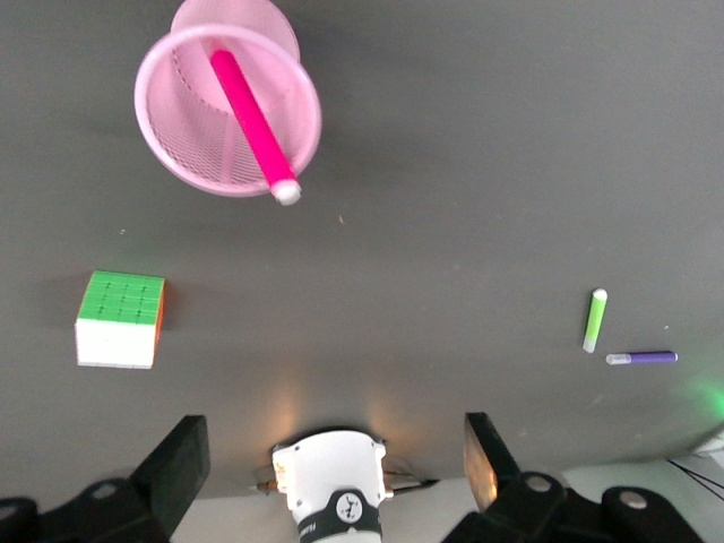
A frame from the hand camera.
**Question:** By how much, and which way, is the coloured cube located at (119, 319) off to the side of the gripper? No need to be exact. Say it as you would aloud.
**Answer:** left: eight inches

**Question:** Still short of the pink marker located at (275, 166) after the jaws advance 7.4 inches straight ahead? Return a boolean.
**Answer:** false

**Question:** What is the forward (approach-axis) distance from the jaw tips to the coloured cube located at (119, 319)? No need to be exact. Say it as you would aloud.
**Answer:** eight inches

